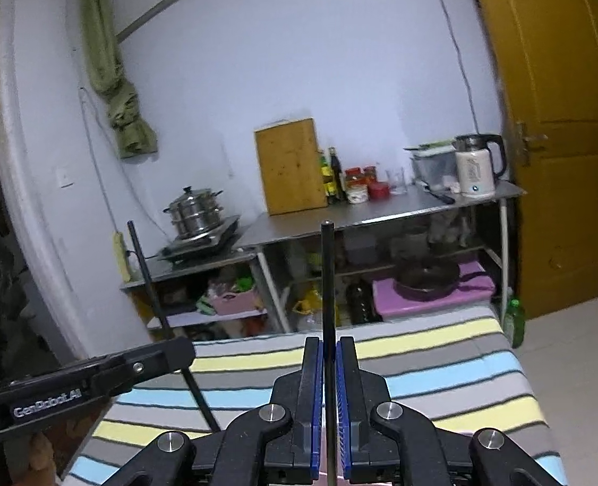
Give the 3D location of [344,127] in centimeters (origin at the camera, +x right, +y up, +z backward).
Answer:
(21.4, 56.6, -152.2)

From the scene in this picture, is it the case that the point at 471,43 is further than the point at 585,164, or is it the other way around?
the point at 471,43

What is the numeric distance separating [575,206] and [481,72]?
80.9 centimetres

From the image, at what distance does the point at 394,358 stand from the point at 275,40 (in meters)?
1.56

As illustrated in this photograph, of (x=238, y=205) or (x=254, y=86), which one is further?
(x=238, y=205)

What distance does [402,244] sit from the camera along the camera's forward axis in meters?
1.52

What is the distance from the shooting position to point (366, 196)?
1472 mm

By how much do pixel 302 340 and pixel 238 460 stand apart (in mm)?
583

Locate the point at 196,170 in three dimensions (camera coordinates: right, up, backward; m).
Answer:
(-0.561, 0.400, -1.702)

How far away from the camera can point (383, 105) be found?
4.772 feet

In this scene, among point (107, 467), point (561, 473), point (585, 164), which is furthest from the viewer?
point (585, 164)

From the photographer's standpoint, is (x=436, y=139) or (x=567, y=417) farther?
(x=436, y=139)

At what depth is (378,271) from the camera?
1.57m

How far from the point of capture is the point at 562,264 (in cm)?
120.9

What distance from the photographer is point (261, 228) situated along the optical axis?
4.863ft

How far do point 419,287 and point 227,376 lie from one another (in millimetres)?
946

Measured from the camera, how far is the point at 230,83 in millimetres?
1529

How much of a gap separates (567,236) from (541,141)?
48.8 centimetres

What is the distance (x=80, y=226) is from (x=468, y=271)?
1.78m

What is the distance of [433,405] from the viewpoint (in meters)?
0.38

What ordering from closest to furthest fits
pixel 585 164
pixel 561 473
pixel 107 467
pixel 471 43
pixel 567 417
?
pixel 561 473 < pixel 107 467 < pixel 567 417 < pixel 585 164 < pixel 471 43

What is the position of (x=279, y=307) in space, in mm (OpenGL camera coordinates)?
(-88, -279, -1396)

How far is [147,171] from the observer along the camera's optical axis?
1.73m
